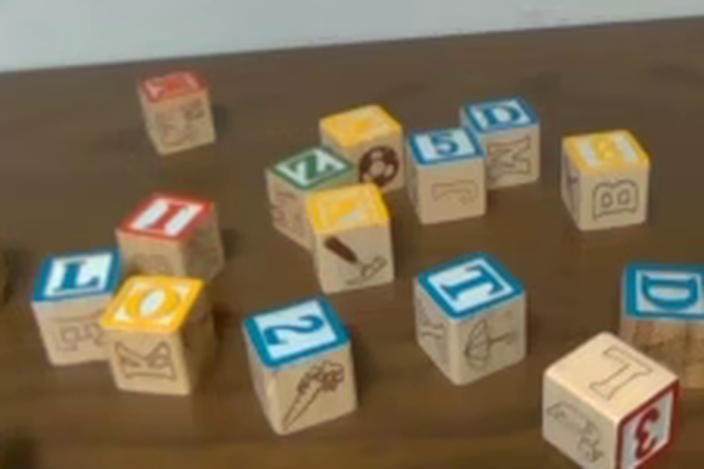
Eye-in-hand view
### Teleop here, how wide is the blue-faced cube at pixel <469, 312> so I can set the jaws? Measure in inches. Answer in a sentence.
For the blue-faced cube at pixel <469, 312>, the width is 1.5 in.

